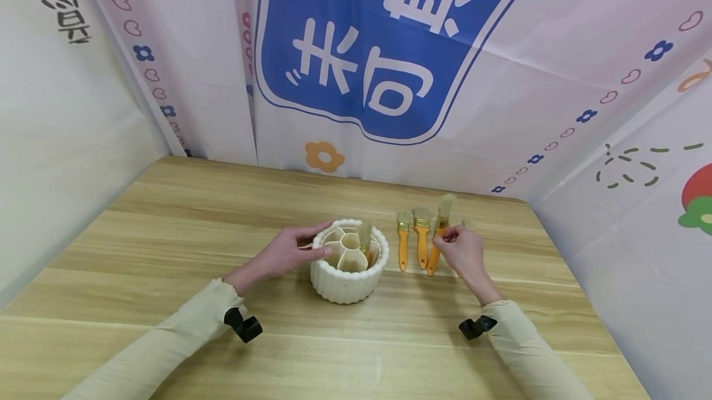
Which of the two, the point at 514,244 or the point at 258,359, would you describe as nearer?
the point at 258,359

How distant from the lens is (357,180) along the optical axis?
72.9 cm

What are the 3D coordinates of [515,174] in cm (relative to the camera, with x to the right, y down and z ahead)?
(39.3, -7.7, 69.5)

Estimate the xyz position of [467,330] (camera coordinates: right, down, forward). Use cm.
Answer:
(16.3, 22.8, 42.1)

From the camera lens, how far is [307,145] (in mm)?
658

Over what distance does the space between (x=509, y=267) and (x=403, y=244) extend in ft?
0.792

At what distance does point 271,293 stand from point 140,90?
20.80 inches

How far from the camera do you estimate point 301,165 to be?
2.319 feet

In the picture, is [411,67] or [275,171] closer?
[411,67]

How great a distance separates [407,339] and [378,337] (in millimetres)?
49

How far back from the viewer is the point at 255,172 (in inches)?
26.84

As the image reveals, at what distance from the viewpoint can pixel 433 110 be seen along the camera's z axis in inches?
20.91

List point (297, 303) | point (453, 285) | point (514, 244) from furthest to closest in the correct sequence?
point (514, 244) > point (453, 285) > point (297, 303)

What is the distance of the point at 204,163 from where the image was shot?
26.74 inches

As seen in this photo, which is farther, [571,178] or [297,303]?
[571,178]

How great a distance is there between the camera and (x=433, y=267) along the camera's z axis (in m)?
0.555

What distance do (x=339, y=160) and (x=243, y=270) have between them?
405mm

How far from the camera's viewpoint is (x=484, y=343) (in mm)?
456

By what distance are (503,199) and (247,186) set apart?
0.692 meters

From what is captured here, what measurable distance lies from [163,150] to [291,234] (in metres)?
0.507

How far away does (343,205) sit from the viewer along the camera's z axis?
636 mm

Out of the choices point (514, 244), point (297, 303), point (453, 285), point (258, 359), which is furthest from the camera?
point (514, 244)

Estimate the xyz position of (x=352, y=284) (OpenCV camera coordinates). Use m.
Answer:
(-0.018, 0.140, 0.401)
